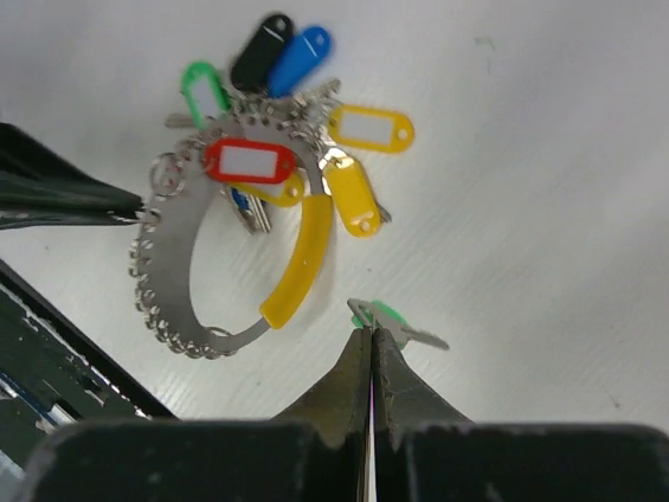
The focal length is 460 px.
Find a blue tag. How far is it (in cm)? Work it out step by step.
Location: (309, 47)
Edges: (269, 89), (325, 31)
Apparent size = √((325 - 269)² + (89 - 31)²) = 81 px
Actual size ≈ 4.4 cm
Distance from the camera = focal length × actual size / apparent size = 460 × 4.4 / 81 = 25.0 cm
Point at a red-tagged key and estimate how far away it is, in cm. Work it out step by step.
Location: (232, 159)
Edges: (205, 160), (295, 160)
Apparent size = 295 - 205 = 90 px
Actual size ≈ 4.8 cm
Distance from the camera = focal length × actual size / apparent size = 460 × 4.8 / 90 = 24.5 cm
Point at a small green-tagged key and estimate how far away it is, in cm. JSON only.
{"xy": [204, 94], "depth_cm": 27.3}
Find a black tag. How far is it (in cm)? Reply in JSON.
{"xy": [272, 36], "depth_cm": 25.6}
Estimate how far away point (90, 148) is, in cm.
29.8
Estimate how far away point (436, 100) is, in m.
0.250
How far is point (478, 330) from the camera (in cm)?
26.7
